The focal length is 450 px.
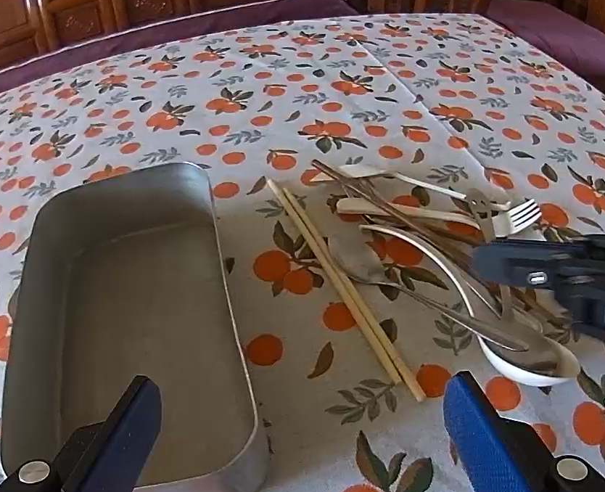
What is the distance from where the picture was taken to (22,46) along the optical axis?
1061 mm

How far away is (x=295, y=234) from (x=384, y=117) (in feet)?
0.605

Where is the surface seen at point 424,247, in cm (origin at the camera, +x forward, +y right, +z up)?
(29.0, 8.1, 0.0)

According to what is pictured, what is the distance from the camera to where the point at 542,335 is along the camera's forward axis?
223mm

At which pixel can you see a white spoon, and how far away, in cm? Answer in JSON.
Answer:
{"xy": [527, 361], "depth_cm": 20.7}

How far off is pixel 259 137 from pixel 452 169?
0.177 m

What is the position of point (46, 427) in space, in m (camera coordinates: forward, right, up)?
(0.197, -0.139, -0.097)

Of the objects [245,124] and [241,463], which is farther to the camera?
[245,124]

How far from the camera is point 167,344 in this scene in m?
0.252

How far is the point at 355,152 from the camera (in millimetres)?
384

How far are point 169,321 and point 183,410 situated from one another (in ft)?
0.201

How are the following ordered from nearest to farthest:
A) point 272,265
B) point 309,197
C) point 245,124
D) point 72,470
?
point 72,470 < point 272,265 < point 309,197 < point 245,124

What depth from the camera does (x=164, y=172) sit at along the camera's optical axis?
292 mm

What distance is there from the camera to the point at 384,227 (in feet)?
1.001

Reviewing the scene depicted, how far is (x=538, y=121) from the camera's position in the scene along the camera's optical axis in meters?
0.425

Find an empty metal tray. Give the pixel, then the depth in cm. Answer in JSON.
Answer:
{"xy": [132, 321], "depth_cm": 26.4}

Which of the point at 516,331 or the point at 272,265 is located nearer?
the point at 516,331

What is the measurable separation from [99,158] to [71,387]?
0.251m

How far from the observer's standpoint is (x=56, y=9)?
1.037m

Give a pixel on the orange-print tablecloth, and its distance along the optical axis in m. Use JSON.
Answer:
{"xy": [377, 96], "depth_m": 0.460}

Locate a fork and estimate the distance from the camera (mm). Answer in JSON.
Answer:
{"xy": [512, 214], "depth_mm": 309}
